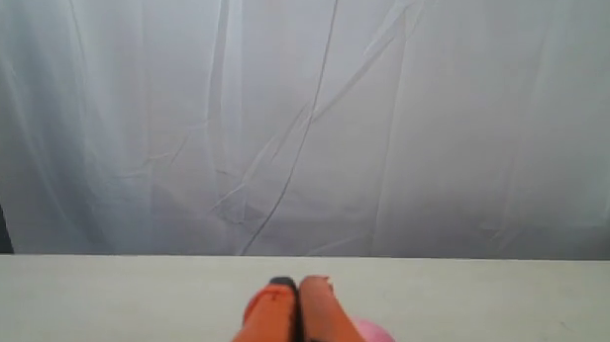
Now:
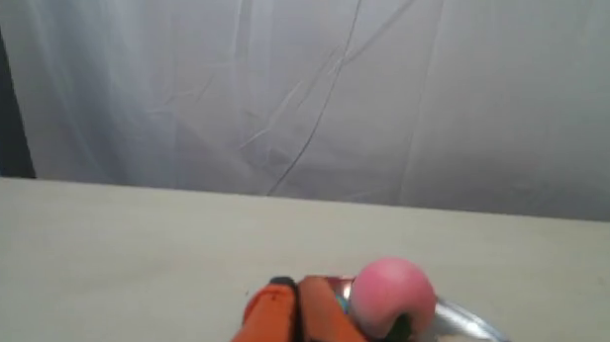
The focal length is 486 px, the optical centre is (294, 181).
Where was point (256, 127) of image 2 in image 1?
[231, 184]
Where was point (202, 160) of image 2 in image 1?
[178, 219]
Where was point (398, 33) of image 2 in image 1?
[361, 92]
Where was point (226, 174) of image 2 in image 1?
[202, 231]
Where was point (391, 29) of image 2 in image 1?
[354, 88]
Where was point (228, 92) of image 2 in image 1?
[201, 153]
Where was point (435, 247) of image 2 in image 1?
[405, 299]
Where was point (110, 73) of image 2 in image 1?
[85, 140]
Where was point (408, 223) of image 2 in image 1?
[380, 275]
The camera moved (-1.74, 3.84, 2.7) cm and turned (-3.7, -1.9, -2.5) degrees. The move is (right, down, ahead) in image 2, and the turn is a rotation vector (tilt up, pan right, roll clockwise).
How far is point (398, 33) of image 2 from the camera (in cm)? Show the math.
Same point in image 1: (361, 92)
Lens distortion: small
Corrected for the turn = (361, 92) rotated by (3.7, 1.9, 2.5) degrees = (383, 62)
Shift in y = 62 - 33 = 29 px
Pixels from centre = 62 - 181 = -119 px
Depth = (focal length × move down - pixels from centre × move ahead) / shift = (486 × 3.84 - (-119) × 2.7) / 29 = (1866.24 - (-321.3)) / 29 = 2187.54 / 29 = 75.4 cm
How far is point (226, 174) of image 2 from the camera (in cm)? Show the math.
Same point in image 1: (202, 231)
Lens distortion: small
Corrected for the turn = (202, 231) rotated by (3.7, 1.9, 2.5) degrees = (218, 196)
Shift in y = 196 - 174 = 22 px
Pixels from centre = 196 - 181 = 15 px
Depth = (focal length × move down - pixels from centre × move ahead) / shift = (486 × 3.84 - 15 × 2.7) / 22 = (1866.24 - 40.5) / 22 = 1825.74 / 22 = 83.0 cm
